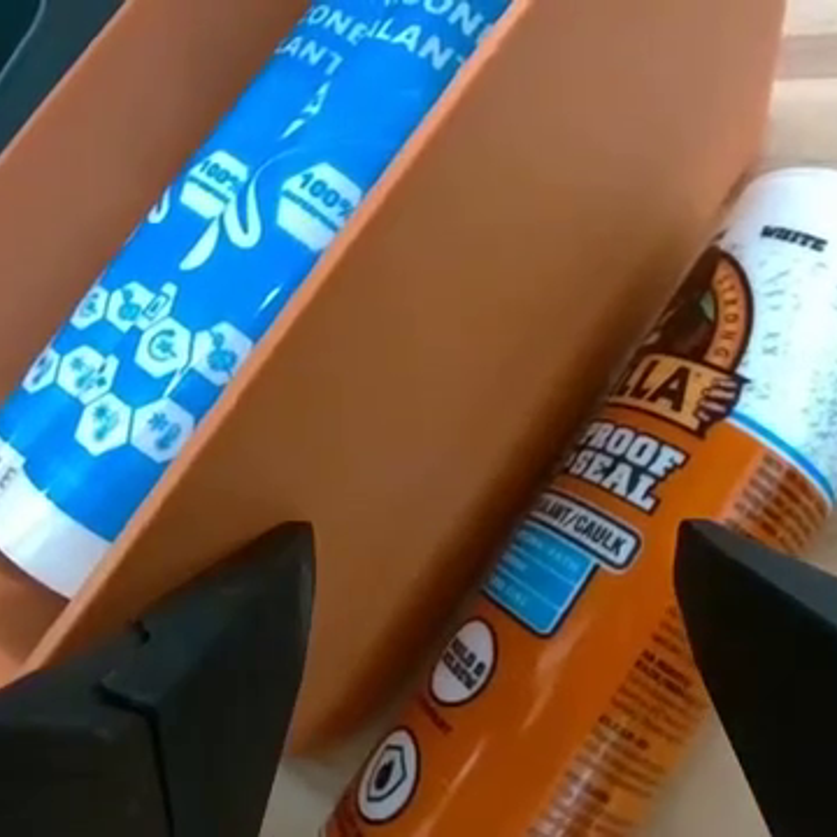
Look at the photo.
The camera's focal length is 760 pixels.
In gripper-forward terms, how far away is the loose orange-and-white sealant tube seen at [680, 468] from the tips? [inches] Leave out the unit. 1.3
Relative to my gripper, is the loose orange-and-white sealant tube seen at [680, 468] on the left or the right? right
